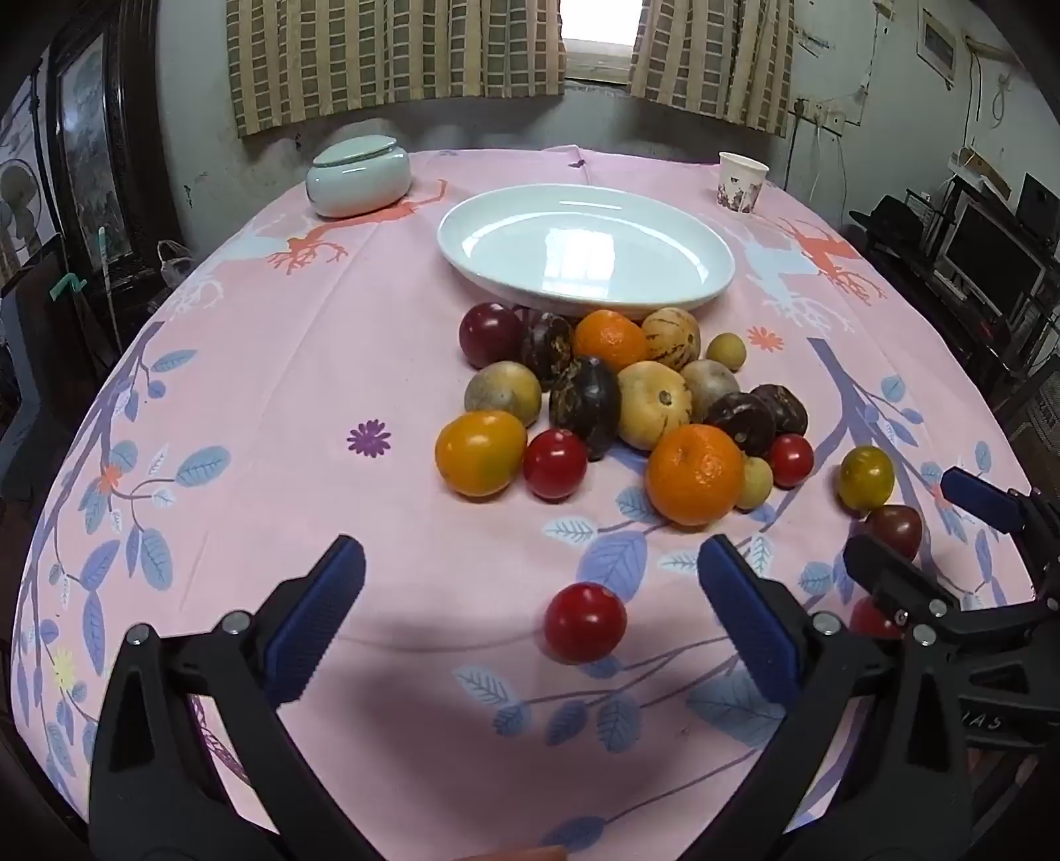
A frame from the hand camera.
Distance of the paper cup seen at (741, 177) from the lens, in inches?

16.2

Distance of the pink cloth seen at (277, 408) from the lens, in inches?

8.6

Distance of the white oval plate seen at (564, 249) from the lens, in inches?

13.5

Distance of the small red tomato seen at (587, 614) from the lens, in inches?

5.2

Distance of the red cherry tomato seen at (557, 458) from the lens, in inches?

7.0

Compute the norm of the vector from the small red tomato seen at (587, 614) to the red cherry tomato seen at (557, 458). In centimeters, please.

6.9

